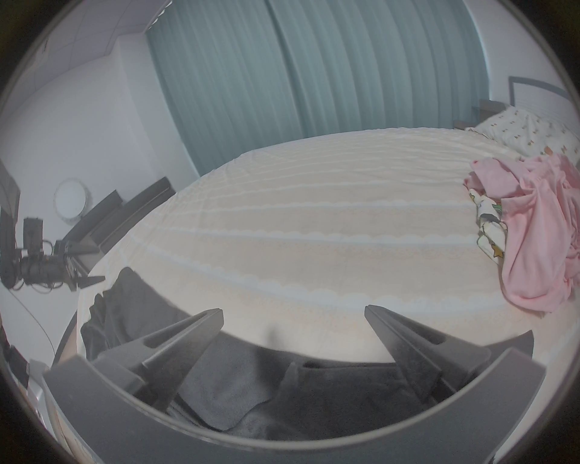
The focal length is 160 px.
How far is point column 426, row 255 away from point column 352, row 313? Measure in inches.
Answer: about 3.9 inches
Tell me the distance from the viewpoint to point column 259, row 118. Measure in inches.
Answer: about 49.7 inches
dist point column 259, row 118 to point column 220, row 197? Measure in inches.
Answer: about 50.4 inches
